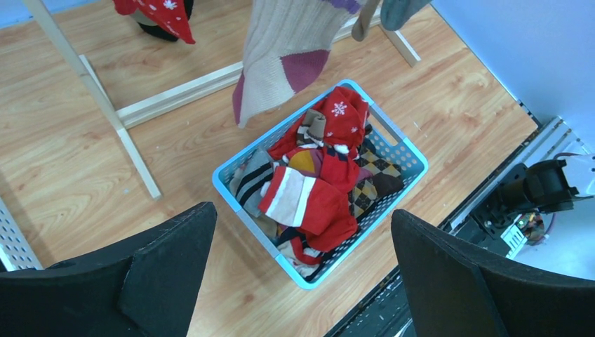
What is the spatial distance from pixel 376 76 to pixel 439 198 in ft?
0.934

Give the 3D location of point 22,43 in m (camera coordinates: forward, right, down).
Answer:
(0.490, -0.459, -0.209)

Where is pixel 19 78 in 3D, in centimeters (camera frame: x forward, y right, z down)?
(47.2, -44.7, -14.6)

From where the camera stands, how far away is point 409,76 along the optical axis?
675 millimetres

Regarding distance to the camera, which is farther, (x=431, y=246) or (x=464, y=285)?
(x=431, y=246)

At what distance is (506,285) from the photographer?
62 millimetres

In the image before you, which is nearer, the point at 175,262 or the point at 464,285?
the point at 464,285

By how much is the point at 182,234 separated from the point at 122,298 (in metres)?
0.036

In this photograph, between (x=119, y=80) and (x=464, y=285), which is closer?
(x=464, y=285)

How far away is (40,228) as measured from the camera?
41.7 centimetres

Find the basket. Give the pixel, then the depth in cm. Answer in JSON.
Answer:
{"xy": [302, 214], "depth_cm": 42.8}

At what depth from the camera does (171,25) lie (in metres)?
0.334

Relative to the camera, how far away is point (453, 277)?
0.084m

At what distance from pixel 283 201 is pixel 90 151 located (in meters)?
0.313

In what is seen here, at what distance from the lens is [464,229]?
58.1 centimetres

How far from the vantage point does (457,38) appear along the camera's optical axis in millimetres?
758

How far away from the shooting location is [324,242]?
0.431 m

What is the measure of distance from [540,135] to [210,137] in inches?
29.65
